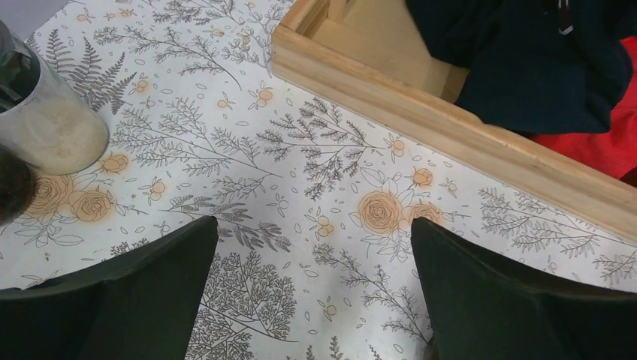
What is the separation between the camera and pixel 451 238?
113mm

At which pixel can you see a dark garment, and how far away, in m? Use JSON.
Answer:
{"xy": [541, 67], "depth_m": 0.251}

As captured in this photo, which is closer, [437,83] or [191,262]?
[191,262]

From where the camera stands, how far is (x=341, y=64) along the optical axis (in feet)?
0.905

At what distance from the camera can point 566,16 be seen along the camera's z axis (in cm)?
23.3

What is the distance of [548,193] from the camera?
293 millimetres

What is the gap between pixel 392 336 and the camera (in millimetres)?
250

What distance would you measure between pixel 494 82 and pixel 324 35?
178mm

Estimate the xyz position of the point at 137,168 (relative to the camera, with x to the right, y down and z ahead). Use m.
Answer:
(-0.157, -0.012, 0.275)

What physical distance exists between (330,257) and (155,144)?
0.182 metres

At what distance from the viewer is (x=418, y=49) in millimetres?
354

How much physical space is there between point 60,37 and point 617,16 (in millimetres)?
466

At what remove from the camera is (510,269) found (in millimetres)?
86

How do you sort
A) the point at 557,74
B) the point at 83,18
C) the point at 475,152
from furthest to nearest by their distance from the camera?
the point at 83,18 → the point at 475,152 → the point at 557,74

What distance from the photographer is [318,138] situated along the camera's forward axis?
30.6 cm

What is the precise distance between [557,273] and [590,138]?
0.134m

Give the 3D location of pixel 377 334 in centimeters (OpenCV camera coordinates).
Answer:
(4.5, 11.7, 24.9)

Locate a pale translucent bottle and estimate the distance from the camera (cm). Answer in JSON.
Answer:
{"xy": [45, 127], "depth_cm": 21.8}

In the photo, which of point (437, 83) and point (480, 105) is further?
point (437, 83)
